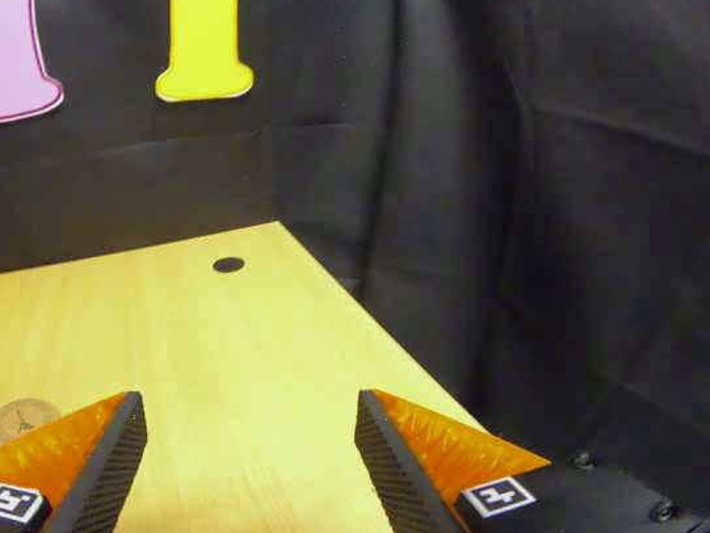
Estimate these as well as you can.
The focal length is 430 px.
Operator: Checking: how far is pixel (419,294) from pixel (558,113)?
A) 68.8 centimetres
B) 170.2 centimetres
C) 43.7 centimetres
D) 108.2 centimetres
Robot: C)
Operator: Which one is more distant from the lens: pixel (438,76) or pixel (390,366)?
A) pixel (390,366)
B) pixel (438,76)
Robot: B)
Operator: How far off is pixel (330,389) from whoever took this picture?
A) 43.8 centimetres
B) 29.0 centimetres
Robot: A)
Operator: Pixel (403,436) is how far from pixel (142,323)?
A) 72.0 centimetres
B) 101.6 centimetres
C) 143.2 centimetres
D) 51.1 centimetres
Robot: D)
